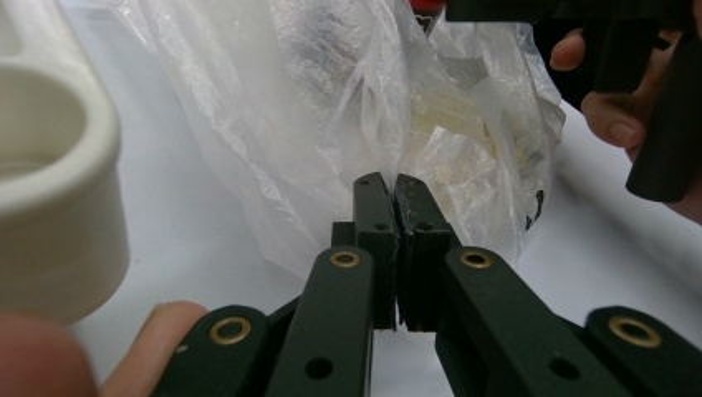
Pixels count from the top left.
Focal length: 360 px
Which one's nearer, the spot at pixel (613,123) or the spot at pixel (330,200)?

The spot at pixel (330,200).

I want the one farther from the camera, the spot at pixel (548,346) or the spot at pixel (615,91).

The spot at pixel (615,91).

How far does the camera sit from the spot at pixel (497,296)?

6.0 centimetres.

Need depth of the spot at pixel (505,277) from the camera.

6.6 centimetres.

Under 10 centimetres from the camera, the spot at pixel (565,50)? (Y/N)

N.

